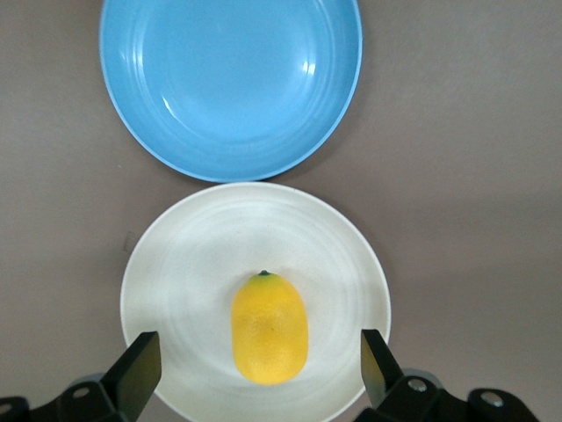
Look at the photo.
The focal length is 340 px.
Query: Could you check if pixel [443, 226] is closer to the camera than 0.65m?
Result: yes
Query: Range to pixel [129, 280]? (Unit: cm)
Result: 27.8cm
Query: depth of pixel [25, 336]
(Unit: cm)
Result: 33.2cm
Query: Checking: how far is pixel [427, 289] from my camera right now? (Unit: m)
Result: 0.303m
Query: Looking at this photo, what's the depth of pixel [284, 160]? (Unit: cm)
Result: 26.7cm
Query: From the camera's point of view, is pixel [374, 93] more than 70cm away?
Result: no
